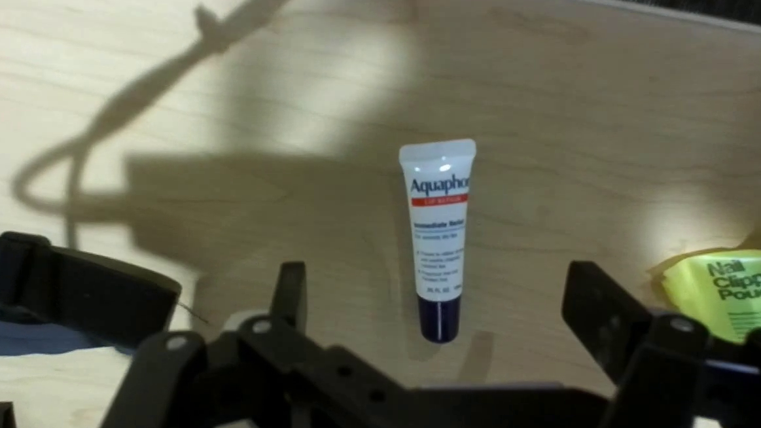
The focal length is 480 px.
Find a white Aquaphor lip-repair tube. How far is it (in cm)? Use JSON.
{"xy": [441, 232], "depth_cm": 18.7}
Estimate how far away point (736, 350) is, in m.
0.12
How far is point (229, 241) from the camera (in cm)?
20.9
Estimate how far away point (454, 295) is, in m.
0.20
